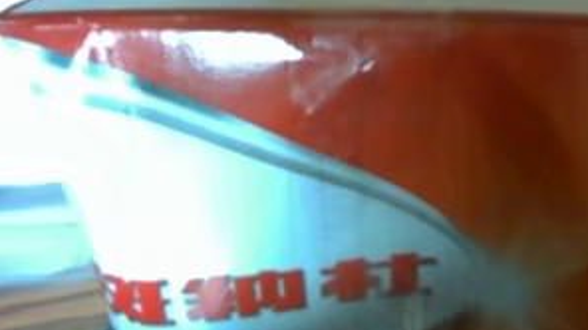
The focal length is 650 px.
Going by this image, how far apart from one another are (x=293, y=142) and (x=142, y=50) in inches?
0.68

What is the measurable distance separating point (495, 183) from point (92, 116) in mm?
40

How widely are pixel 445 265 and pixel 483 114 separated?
0.057ft

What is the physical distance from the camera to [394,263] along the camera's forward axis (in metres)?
0.07

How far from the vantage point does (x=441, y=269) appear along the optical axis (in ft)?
0.23

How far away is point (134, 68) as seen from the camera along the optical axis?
0.06m

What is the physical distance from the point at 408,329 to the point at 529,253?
0.02 meters

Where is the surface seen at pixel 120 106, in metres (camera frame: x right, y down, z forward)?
(-0.017, -0.006, 0.065)

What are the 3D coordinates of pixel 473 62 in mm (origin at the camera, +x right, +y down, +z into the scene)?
(17, -10, 59)

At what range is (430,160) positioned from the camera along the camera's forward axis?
0.06 metres

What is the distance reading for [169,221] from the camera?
0.07 meters

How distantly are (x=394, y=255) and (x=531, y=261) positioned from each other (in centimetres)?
1.4

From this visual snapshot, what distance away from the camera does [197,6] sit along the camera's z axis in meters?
0.07

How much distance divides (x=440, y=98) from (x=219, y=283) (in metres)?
0.03

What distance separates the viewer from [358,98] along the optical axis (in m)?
0.06

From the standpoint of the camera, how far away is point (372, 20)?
0.198 feet

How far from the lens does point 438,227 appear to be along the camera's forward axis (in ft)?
0.22

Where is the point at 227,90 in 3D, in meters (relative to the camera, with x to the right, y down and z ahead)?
(-0.006, -0.007, 0.065)
